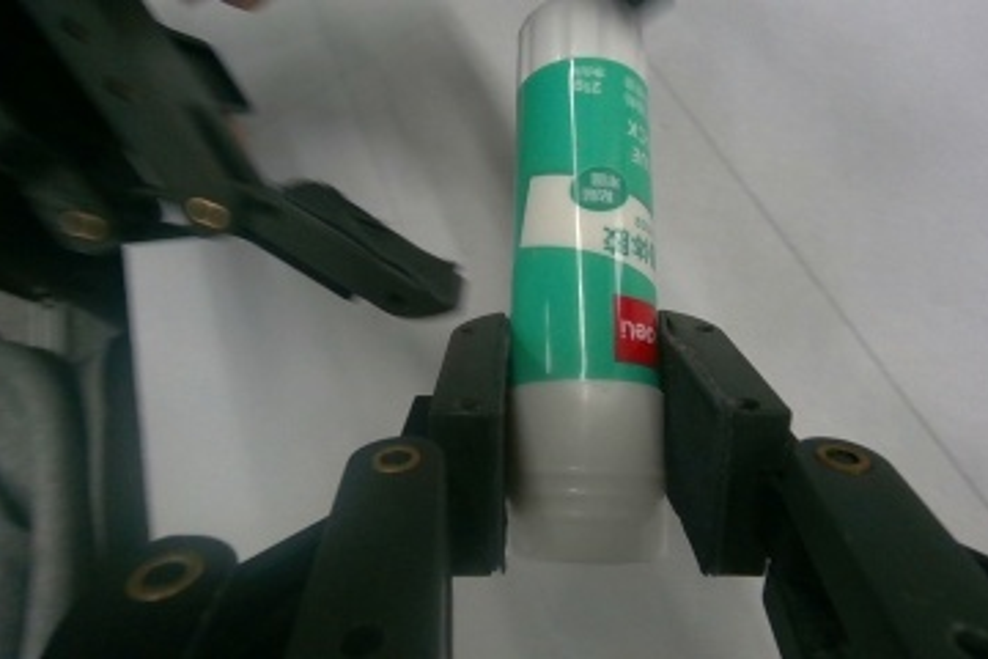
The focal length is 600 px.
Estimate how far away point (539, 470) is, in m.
0.07
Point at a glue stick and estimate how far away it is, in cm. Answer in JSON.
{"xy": [588, 396], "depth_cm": 7.3}
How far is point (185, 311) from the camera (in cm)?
20.8
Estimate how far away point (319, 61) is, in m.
0.23
